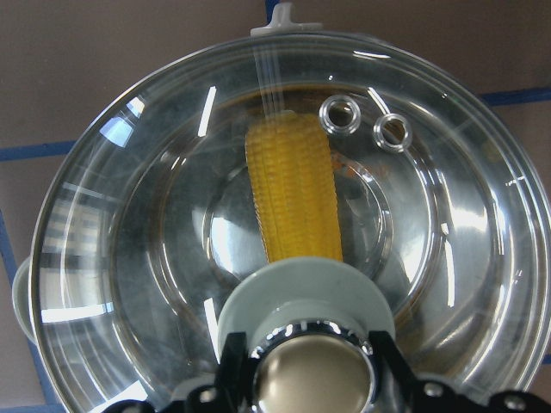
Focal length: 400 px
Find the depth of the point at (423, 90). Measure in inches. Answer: About 7.0 inches.
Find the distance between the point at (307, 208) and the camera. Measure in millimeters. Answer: About 223 millimeters.
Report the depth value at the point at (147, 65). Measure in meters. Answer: About 0.291 meters.
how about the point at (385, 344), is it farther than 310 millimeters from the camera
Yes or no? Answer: No.
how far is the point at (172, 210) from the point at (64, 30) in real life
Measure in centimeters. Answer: About 15.9 centimeters.
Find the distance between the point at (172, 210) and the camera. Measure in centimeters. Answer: About 24.9 centimeters.
